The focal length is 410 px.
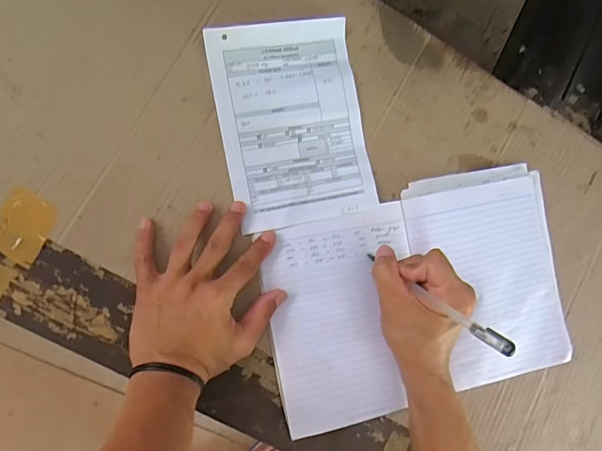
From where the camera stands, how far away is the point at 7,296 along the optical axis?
375 mm

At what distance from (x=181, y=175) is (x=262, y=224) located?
9.3 cm

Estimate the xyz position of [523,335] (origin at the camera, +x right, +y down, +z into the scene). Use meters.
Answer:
(0.244, 0.120, 0.449)

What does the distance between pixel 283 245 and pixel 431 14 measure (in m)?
1.329

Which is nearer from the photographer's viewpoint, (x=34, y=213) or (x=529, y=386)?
(x=34, y=213)

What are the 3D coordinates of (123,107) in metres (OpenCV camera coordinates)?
(-0.173, -0.114, 0.403)

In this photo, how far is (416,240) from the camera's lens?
43.7 centimetres

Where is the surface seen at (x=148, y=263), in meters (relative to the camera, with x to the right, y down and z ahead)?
(-0.139, 0.035, 0.378)

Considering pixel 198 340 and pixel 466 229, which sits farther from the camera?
pixel 466 229

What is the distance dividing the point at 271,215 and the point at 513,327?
0.950 feet

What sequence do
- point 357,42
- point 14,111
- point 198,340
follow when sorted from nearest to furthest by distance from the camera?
1. point 198,340
2. point 14,111
3. point 357,42

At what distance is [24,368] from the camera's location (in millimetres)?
1121

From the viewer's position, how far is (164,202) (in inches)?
15.92

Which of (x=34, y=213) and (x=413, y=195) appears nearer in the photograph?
(x=34, y=213)

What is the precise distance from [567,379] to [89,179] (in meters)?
0.549

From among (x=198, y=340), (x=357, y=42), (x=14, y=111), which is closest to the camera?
(x=198, y=340)

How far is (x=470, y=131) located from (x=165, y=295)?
362 mm

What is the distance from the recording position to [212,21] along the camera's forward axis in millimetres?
427

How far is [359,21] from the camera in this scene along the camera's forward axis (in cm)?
44.6

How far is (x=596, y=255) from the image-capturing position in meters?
0.473

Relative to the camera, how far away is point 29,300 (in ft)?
1.239

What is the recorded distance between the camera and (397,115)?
44.9 centimetres

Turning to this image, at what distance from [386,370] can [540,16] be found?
1.541 ft
